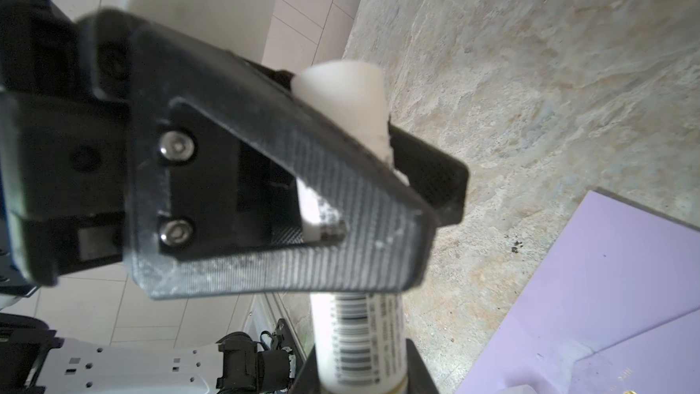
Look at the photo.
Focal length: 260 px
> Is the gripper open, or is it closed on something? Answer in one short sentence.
It is closed around a white cylindrical object.
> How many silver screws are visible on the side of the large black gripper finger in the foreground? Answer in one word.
Two
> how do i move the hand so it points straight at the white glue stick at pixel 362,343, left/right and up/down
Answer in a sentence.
The offset is 0.2 cm right and 3.2 cm up.
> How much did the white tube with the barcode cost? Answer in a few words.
Can't tell from the photo.
